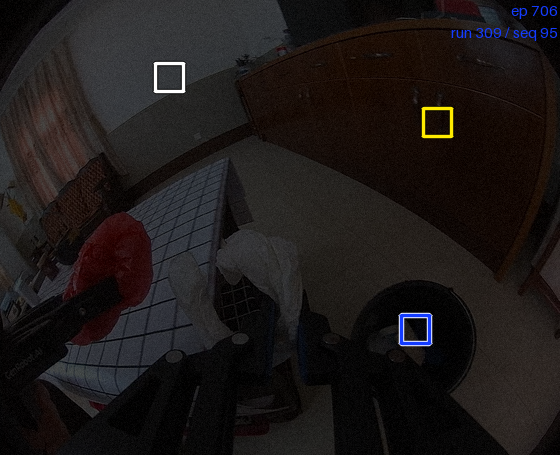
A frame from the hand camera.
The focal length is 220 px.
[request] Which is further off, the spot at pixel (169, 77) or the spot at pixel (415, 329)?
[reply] The spot at pixel (169, 77).
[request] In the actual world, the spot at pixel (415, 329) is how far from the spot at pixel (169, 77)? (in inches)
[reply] Approximately 117.8 inches.
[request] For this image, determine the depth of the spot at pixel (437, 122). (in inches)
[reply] Approximately 17.9 inches.
